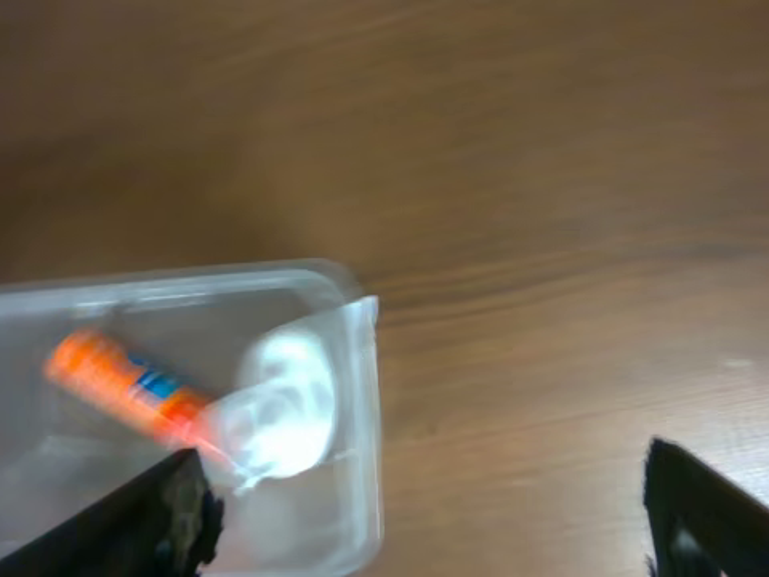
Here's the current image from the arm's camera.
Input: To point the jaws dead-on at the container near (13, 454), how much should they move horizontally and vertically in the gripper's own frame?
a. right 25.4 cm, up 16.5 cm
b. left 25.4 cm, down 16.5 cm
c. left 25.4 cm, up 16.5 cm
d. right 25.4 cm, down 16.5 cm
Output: b.
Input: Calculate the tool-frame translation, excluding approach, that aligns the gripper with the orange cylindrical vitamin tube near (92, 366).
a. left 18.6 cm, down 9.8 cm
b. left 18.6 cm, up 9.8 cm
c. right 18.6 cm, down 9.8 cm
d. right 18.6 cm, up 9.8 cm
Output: a.
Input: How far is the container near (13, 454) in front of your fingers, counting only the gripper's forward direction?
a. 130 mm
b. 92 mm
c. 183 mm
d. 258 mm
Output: c.
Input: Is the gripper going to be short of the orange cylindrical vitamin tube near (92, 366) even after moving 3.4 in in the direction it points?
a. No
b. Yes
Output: b.
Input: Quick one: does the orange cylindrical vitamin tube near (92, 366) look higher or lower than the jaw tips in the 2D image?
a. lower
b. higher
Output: b.
